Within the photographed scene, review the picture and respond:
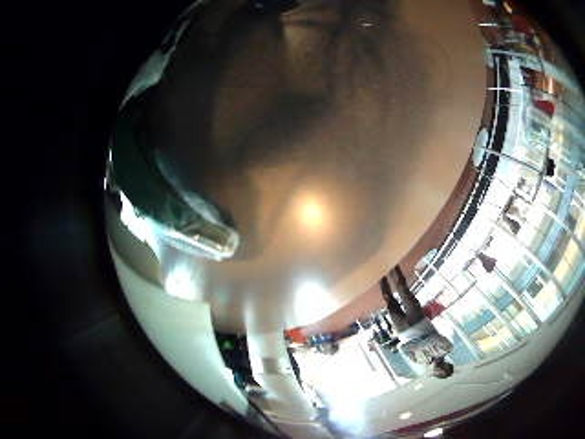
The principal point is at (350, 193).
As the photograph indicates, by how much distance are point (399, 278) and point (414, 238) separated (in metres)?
1.526

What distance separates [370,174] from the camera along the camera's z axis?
0.184 ft

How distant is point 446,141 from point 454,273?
9.985ft

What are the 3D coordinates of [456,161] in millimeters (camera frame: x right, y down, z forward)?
(72, -22, 78)

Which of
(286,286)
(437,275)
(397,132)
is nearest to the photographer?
(397,132)

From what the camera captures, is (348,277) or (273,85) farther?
(348,277)

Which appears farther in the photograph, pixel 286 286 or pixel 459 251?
pixel 459 251

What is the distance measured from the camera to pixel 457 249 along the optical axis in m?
1.978

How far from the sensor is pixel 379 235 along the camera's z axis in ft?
0.259

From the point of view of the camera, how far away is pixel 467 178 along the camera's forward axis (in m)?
1.645

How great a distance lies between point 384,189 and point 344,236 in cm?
3.1

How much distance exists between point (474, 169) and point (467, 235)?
1143 millimetres

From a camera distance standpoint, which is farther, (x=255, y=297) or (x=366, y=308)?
(x=366, y=308)

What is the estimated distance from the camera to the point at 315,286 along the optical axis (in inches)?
3.23

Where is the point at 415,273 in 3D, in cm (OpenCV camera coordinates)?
(142.6, 176.1, 257.0)

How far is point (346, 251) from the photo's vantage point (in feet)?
0.244

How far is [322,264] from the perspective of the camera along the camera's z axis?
0.073 m

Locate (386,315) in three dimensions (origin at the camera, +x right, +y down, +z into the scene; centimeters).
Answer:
(109.7, 376.2, 324.0)

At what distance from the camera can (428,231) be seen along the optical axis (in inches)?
69.73

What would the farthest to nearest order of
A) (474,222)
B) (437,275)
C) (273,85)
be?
(437,275) > (474,222) > (273,85)

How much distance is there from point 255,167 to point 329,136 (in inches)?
1.02

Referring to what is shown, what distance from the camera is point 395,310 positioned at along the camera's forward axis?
1138 mm

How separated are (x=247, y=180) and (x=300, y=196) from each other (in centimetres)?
1.9
